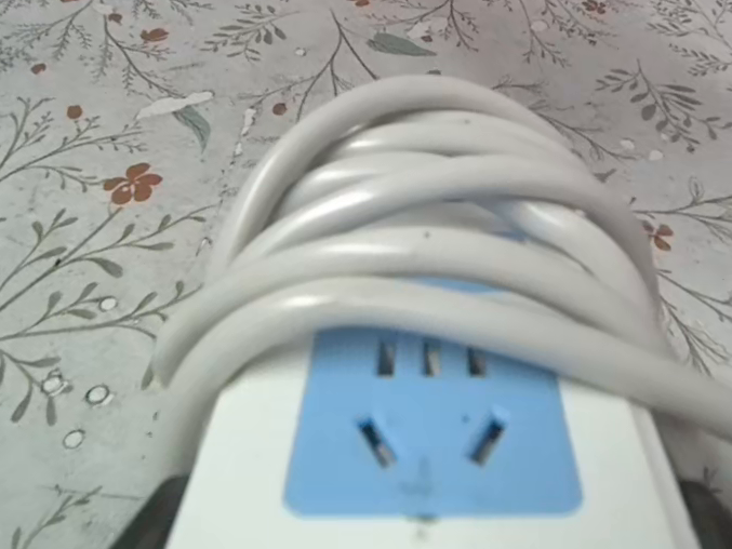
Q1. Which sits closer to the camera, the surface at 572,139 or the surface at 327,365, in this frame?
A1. surface at 327,365

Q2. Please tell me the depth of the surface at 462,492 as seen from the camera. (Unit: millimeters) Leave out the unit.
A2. 80

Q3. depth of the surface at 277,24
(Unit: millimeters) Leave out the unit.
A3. 345

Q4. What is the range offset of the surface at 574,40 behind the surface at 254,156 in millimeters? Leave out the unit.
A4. 69

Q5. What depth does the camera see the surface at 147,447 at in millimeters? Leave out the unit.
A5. 200

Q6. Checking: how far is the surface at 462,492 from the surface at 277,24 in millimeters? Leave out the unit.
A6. 302

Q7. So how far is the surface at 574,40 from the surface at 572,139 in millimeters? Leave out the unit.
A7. 83

